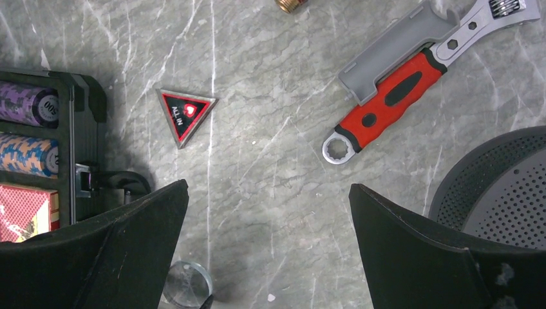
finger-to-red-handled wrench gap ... 0.25 meters
